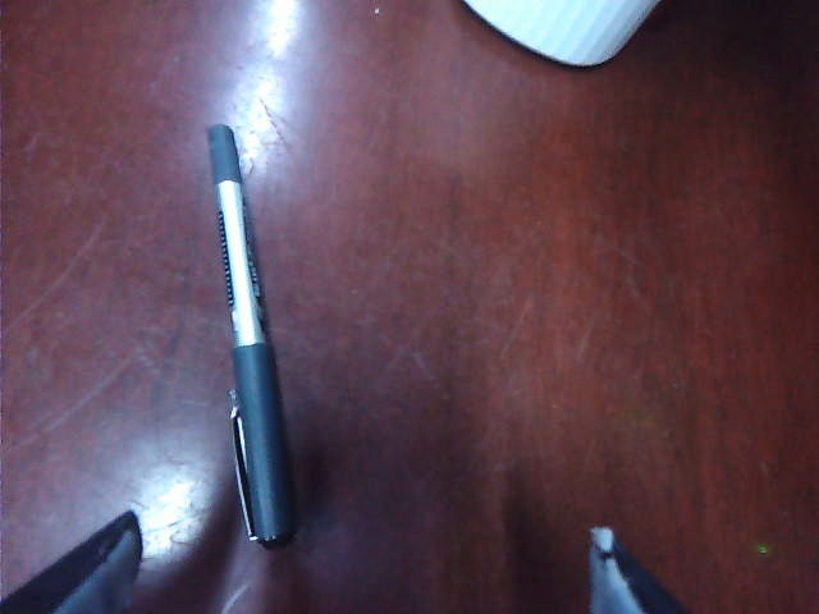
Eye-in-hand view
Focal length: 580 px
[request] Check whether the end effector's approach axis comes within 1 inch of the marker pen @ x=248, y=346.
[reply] no
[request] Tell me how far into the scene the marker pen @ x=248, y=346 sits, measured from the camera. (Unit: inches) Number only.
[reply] 7.1
